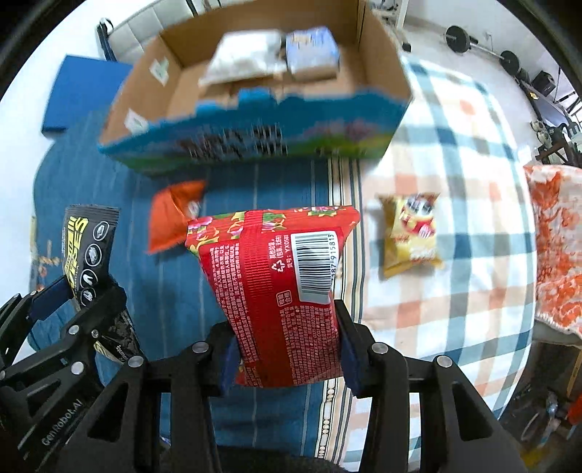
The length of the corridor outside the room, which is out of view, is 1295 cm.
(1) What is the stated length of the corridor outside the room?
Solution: 1295 cm
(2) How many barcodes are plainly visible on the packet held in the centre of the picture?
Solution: There is one barcode plainly visible on it.
(3) Would you say the spot at [411, 233] or the red packet at [273, 291] is farther from the camera?
Solution: The spot at [411, 233]
(4) Depth estimate for the blue cloth at [153, 291], please.
Solution: 28 centimeters
(5) Taking depth into account, what's the distance between the spot at [305, 134] and the blue cloth at [153, 291]?
Solution: 29 centimeters
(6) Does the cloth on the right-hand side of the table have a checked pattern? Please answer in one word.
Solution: Yes
(7) For this image, is the orange bag at [171, 218] less than 54 centimeters away from the camera? (Y/N)
Solution: Y
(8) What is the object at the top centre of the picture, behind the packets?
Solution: It is an open cardboard box.
